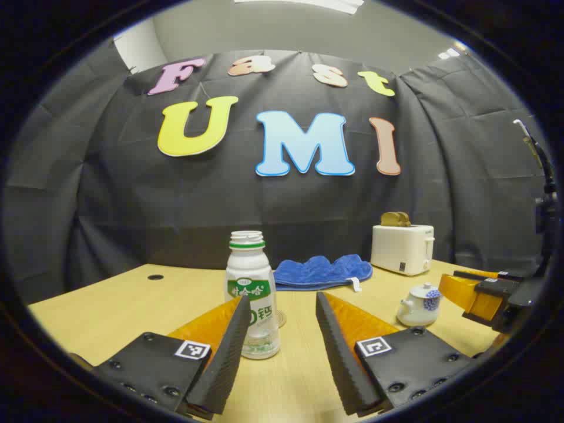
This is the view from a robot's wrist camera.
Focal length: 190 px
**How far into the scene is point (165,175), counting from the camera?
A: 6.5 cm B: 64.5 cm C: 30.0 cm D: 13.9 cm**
B

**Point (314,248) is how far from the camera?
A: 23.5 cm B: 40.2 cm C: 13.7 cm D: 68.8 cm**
D

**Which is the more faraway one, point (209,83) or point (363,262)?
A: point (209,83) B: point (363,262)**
A

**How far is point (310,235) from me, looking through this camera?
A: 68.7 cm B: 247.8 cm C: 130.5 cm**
A

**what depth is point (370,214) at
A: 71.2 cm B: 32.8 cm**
A

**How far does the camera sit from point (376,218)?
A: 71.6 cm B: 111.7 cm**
A

